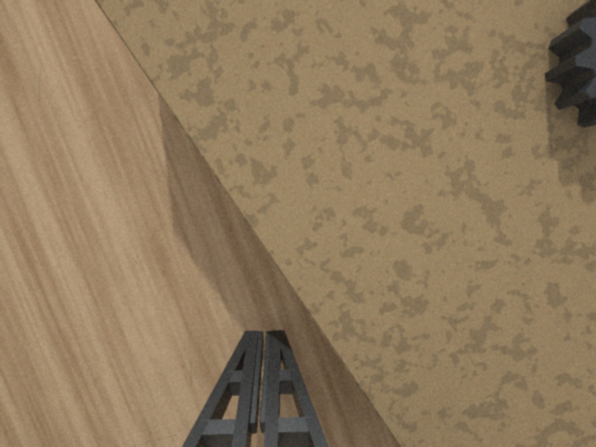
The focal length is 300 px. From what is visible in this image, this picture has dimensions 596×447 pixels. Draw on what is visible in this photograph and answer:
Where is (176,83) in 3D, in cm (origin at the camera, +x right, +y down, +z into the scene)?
(-3.2, -3.6, 7.7)

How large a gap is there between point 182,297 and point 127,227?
0.035m

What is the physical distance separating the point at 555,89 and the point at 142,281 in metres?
0.144

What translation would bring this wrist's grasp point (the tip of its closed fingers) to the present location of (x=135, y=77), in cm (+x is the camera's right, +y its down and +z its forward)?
(-5.0, -9.5, 0.6)

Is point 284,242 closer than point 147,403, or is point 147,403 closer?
point 284,242

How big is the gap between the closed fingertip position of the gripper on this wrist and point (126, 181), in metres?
0.080

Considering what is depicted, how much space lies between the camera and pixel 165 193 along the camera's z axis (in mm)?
115

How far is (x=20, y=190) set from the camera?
120mm

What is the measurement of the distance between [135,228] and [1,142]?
6.4 cm

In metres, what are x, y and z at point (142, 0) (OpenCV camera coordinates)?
(-0.040, -0.057, 0.076)

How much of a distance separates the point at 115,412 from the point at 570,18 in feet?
0.645

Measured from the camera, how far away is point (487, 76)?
0.072m

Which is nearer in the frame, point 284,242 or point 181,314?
point 284,242

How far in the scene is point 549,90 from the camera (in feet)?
0.234

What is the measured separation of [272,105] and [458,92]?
46 mm

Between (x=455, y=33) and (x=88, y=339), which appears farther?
(x=88, y=339)

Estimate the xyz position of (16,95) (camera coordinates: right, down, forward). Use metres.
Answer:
(-0.110, -0.050, 0.116)

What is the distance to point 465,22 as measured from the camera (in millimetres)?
71

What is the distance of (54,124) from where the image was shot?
116 millimetres

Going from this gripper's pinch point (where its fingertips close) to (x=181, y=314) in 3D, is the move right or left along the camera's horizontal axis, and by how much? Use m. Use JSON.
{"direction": "left", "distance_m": 0.035}

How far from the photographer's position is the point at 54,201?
11.9 cm

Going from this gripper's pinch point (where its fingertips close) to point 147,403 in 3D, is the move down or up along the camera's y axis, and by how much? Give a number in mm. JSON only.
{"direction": "down", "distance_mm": 35}

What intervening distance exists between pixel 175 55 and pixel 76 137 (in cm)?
6.8

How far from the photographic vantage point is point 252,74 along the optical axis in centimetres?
7.6

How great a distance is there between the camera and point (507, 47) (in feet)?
0.234
